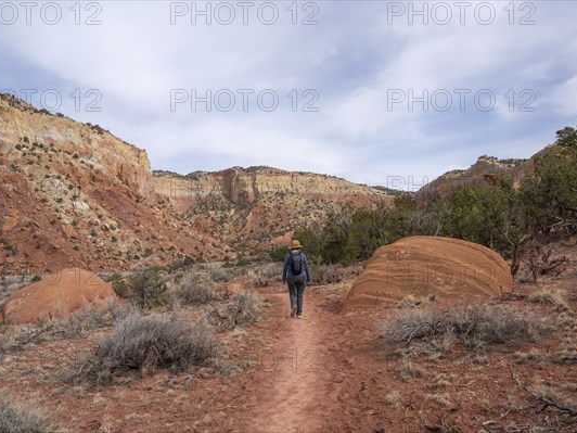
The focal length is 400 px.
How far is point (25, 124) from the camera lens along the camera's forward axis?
35841mm

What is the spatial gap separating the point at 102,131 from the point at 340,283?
40.2 metres

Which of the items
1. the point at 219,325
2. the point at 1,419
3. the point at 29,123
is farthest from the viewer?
the point at 29,123

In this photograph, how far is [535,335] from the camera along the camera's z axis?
5232 mm

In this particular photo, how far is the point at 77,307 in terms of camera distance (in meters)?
12.0

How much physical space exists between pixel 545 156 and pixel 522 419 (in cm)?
1171

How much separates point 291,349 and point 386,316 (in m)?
2.10

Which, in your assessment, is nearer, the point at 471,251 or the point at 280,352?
the point at 280,352

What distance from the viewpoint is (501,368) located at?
4.67 metres

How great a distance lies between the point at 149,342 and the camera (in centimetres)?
598

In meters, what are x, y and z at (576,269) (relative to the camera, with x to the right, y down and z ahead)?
(6.53, 1.21, 9.22)

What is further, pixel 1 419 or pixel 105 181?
pixel 105 181

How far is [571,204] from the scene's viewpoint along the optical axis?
33.3 ft

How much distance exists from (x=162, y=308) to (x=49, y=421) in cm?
805

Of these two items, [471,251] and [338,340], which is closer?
[338,340]

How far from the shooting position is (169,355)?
5948 mm

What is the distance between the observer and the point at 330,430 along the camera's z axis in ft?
12.7

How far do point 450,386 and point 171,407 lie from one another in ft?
10.3

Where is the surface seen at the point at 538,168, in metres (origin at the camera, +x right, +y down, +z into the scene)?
(7.01, -1.34, 11.37)

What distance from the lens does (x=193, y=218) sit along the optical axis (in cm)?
7014

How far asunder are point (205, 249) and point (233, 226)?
2181 centimetres

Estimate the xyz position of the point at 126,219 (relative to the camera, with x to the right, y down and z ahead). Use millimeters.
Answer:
(-15776, 321, 38161)

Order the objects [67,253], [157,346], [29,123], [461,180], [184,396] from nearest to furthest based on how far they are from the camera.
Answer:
1. [184,396]
2. [157,346]
3. [67,253]
4. [29,123]
5. [461,180]
